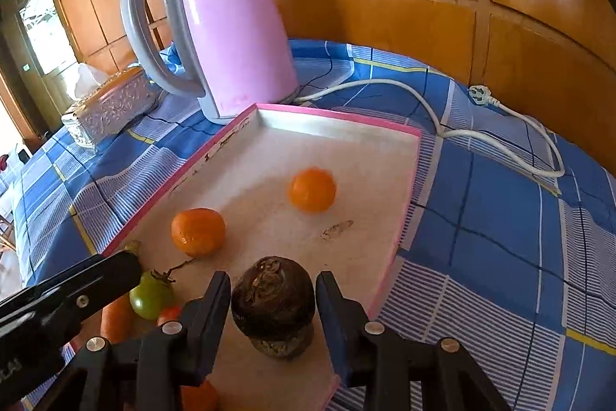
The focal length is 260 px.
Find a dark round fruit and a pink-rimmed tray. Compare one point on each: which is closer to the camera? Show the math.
Dark round fruit: at (272, 300), depth ≈ 9.8 cm
Pink-rimmed tray: at (241, 174), depth ≈ 25.1 cm
Compare the depths: 9.8 < 25.1
Closer to the camera: dark round fruit
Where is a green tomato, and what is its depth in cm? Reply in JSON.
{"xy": [153, 294], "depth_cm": 14.9}
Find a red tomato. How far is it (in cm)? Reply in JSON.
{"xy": [170, 313], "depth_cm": 14.1}
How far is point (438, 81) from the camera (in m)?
0.290
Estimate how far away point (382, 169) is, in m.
0.214
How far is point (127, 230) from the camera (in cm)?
19.4
